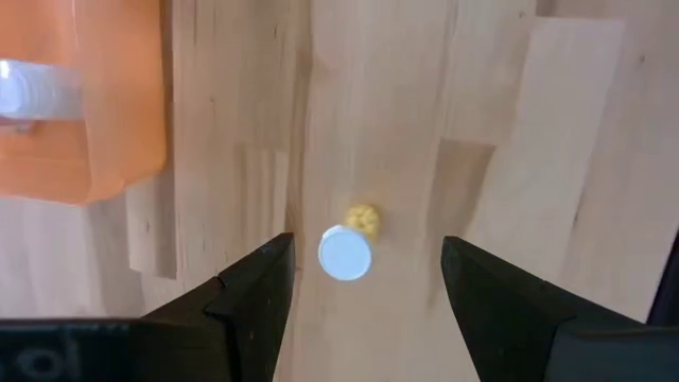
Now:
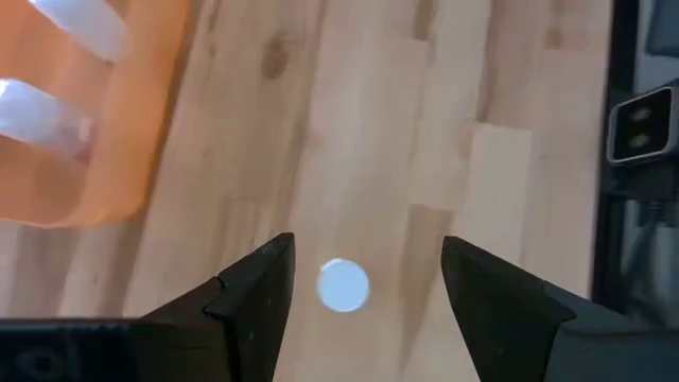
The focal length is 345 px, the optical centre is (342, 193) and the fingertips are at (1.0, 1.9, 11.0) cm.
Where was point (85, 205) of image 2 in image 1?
[97, 181]
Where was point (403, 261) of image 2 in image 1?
[431, 208]
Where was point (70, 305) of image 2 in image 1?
[136, 254]
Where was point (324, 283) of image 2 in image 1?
[326, 254]
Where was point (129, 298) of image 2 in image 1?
[178, 247]
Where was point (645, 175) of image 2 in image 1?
out of view
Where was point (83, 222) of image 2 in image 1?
[102, 197]
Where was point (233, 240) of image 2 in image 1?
[255, 191]
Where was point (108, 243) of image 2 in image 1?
[149, 198]
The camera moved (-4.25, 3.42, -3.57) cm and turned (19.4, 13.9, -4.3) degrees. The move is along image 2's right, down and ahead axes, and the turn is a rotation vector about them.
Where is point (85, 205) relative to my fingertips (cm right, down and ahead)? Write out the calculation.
In image 1: (97, 181)
Lens distortion: small
With the camera's turn undone = (97, 181) rotated by (-19.4, -13.9, 4.3) degrees = (-78, 286)
Parallax in x = -78 - 85 = -163 px
Pixels from centre = -78 - 342 = -420 px
Depth = (focal length * move right - pixels from centre * move ahead) / parallax = (345 * (-4.25) - (-420) * (-3.57)) / (-163) = (-1466.25 - 1499.4) / (-163) = -2965.65 / (-163) = 18.2 cm
Right of the camera: about -13.8 cm
Down from the camera: about 0.6 cm
From the fingertips = (right, down, depth) - fingertips = (-13.8, 0.6, 18.2) - (1.0, 1.9, 11.0) = (-14.8, -1.3, 7.2) cm
Would the fingertips close on that exact spot? no
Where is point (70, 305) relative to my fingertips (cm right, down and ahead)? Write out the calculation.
In image 1: (136, 254)
Lens distortion: small
With the camera's turn undone = (136, 254) rotated by (-19.4, -13.9, 4.3) degrees = (-56, 393)
Parallax in x = -56 - 70 = -126 px
Pixels from centre = -56 - 342 = -398 px
Depth = (focal length * move right - pixels from centre * move ahead) / parallax = (345 * (-4.25) - (-398) * (-3.57)) / (-126) = (-1466.25 - 1420.86) / (-126) = -2887.11 / (-126) = 22.9 cm
Right of the camera: about -18.3 cm
Down from the camera: about 7.5 cm
From the fingertips = (right, down, depth) - fingertips = (-18.3, 7.5, 22.9) - (1.0, 1.9, 11.0) = (-19.3, 5.6, 11.9) cm
Would the fingertips close on that exact spot? no
